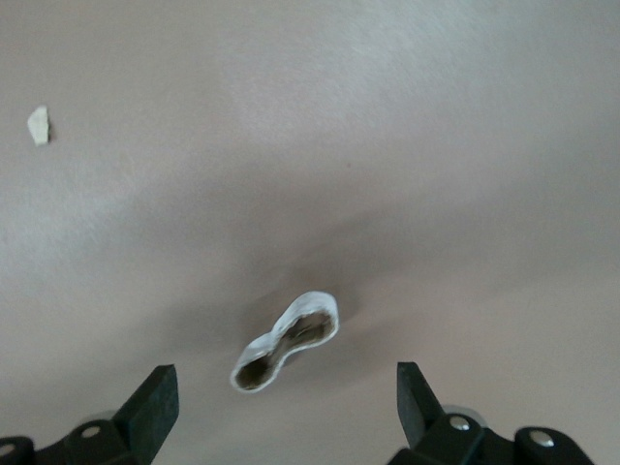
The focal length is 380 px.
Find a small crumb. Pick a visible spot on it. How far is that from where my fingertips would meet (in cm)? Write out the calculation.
Where the fingertips would meet: at (287, 370), depth ≈ 16.4 cm
Small crumb: at (39, 124), depth ≈ 18.9 cm
Forward = object depth - fingertip depth = 18.9 - 16.4 = 2.5 cm
Right of the fingertips ≈ -12.8 cm
Down from the fingertips ≈ -11.6 cm
Straight-line distance = √(forward² + right² + down²) = √(2.5² + (-12.8)² + (-11.6)²) = 17.5 cm
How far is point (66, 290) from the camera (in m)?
0.21
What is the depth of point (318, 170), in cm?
19.0
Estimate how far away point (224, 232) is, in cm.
20.1
